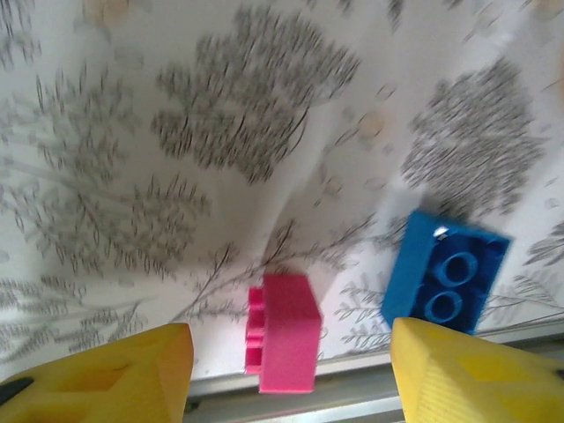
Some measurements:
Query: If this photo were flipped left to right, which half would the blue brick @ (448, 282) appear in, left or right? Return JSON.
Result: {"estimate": "left"}
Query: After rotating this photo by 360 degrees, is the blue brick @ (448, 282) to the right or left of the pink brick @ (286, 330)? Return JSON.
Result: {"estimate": "right"}
